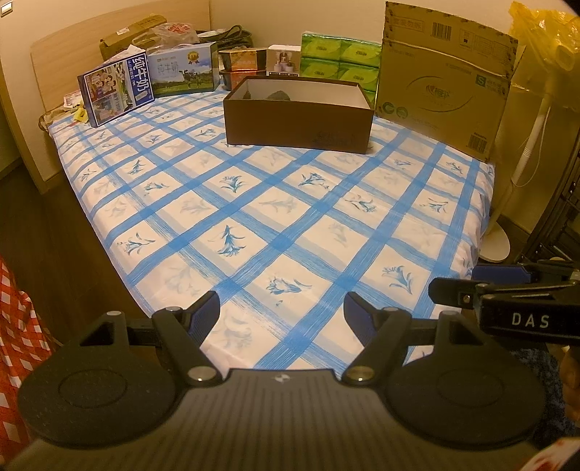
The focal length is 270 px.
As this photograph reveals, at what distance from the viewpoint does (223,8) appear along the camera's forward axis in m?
1.437

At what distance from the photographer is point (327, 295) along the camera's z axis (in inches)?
13.81

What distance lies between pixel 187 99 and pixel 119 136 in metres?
0.323

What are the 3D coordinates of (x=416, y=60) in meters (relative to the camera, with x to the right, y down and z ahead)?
(0.386, -0.486, 0.596)

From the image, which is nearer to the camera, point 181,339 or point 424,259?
point 181,339

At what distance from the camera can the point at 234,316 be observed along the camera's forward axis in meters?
0.326

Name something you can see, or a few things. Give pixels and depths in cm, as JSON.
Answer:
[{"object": "white fan stand", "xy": [500, 238], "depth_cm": 100.0}, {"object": "tall cardboard box", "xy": [446, 79], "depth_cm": 56.9}, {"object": "blue-checked sheet", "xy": [254, 217], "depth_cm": 45.5}, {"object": "brown open-topped box", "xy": [297, 123], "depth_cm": 57.7}]

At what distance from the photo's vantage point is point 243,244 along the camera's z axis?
0.413 metres

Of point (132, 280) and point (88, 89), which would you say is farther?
point (88, 89)

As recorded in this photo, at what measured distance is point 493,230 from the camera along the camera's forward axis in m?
1.032

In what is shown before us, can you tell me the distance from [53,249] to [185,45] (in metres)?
1.185

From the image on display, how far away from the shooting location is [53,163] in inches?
52.75

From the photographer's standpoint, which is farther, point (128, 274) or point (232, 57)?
point (232, 57)

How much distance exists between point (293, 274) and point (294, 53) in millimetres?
789

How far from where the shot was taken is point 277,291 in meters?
0.355

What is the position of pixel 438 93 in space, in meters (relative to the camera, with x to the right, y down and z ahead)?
(0.451, -0.392, 0.613)

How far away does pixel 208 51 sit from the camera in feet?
2.802

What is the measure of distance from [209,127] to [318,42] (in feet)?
1.478
